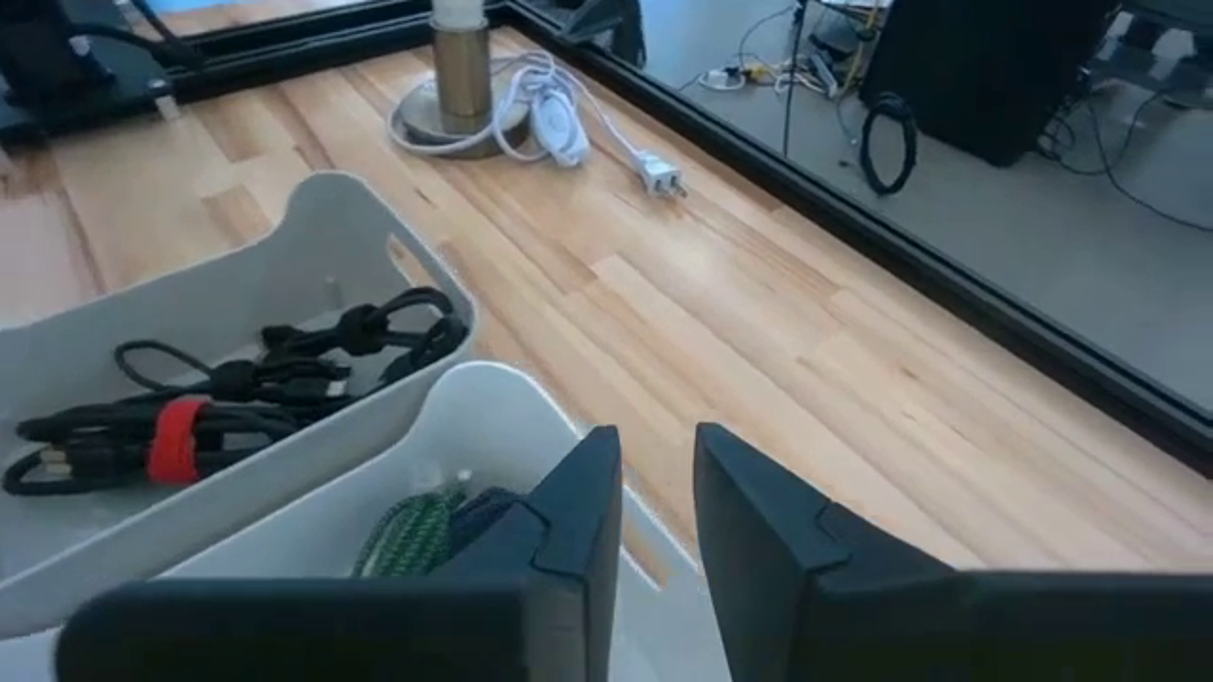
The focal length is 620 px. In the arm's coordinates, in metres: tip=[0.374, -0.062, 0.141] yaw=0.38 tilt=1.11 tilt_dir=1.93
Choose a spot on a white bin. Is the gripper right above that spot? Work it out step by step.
White bin: at (95, 540)
Spot straight below the gripper: below the picture
Gap right in the picture ≈ -0.145 m
Gap up in the picture ≈ 0.012 m
Picture right, in the arm's axes = (cos(yaw), sin(yaw)) = (cos(0.38), sin(0.38)) = (0.929, 0.371)
Picture up, in the arm's axes = (-sin(yaw), cos(yaw)) = (-0.371, 0.929)
Move = gap right * picture right + gap up * picture up = -0.145 * (0.929, 0.371) + 0.012 * (-0.371, 0.929) = (-0.139, -0.043) m
New position = tip + move = (0.374, -0.062) + (-0.139, -0.043) = (0.235, -0.105) m
Distance to move = sqrt((-0.139)^2 + (-0.043)^2) = 0.145 m
Lined up (within 0.02 m)? 0.145 >= 0.02, so no
